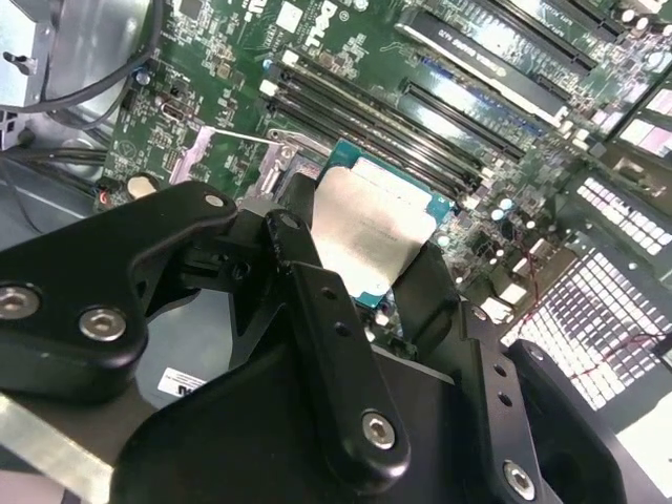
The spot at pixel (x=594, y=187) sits 0.258 m from the camera.
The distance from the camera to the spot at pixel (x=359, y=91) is 0.258 m.
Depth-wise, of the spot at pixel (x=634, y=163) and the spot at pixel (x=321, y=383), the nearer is the spot at pixel (x=321, y=383).
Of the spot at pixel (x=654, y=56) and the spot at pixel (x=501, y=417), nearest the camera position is the spot at pixel (x=501, y=417).
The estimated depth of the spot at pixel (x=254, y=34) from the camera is 0.245 m.
